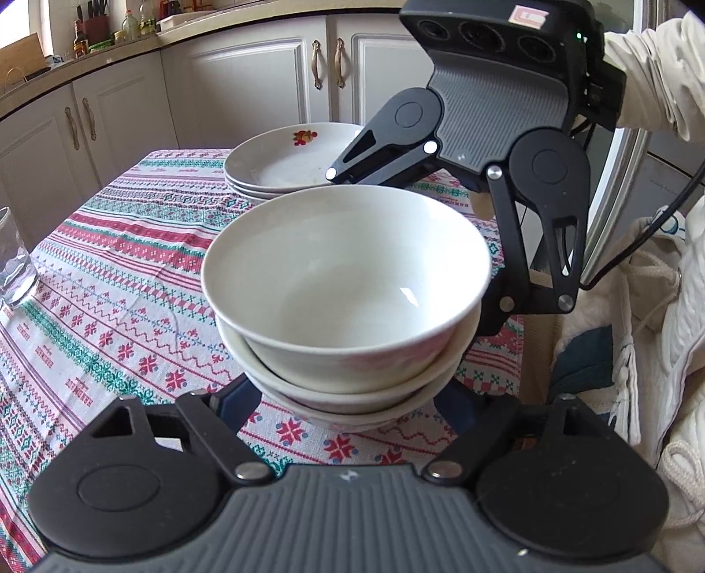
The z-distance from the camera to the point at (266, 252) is 149 mm.
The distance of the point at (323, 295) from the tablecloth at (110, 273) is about 249 mm.
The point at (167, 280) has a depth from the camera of 253 mm.
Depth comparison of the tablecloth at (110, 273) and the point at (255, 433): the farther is the tablecloth at (110, 273).
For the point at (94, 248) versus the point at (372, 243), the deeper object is the point at (94, 248).
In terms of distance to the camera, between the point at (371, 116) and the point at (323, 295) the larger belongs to the point at (371, 116).
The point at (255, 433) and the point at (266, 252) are 100 mm apart.
